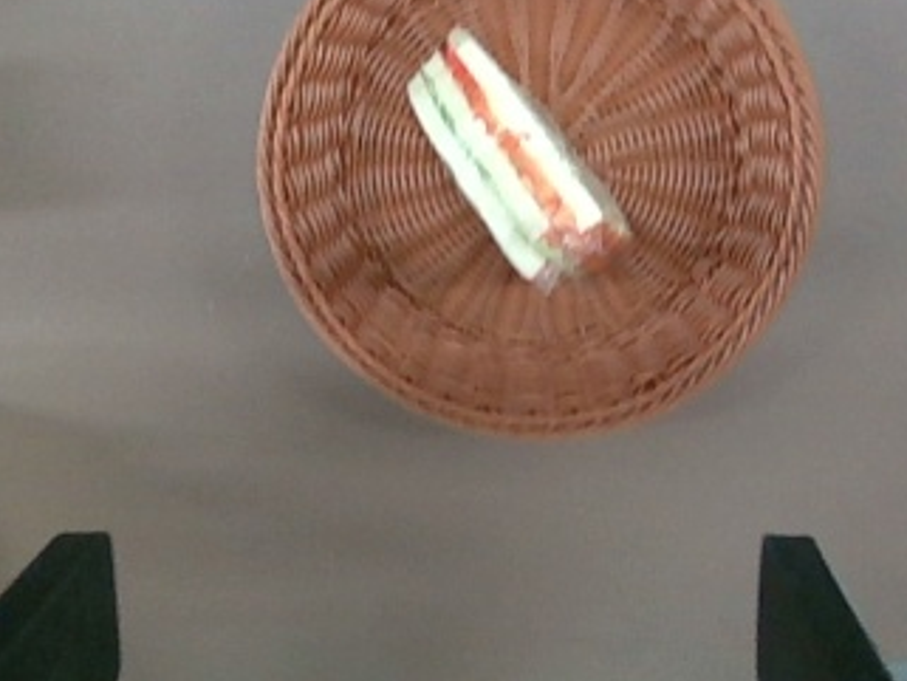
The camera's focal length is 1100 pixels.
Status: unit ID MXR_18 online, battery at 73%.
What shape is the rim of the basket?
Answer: Round
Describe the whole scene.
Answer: A sandwich in clear wrapping lies in a reddish-brown wicker basket on a plain grey surface. The basket is cut off by the top edge of the photo. Two dark gripper fingers show at the bottom corners.
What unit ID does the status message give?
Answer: MXR_18
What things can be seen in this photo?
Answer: A wrapped sandwich, a woven basket, a plain grey surface and two dark gripper fingers are in view.
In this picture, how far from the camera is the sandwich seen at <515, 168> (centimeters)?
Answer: about 51.1 cm
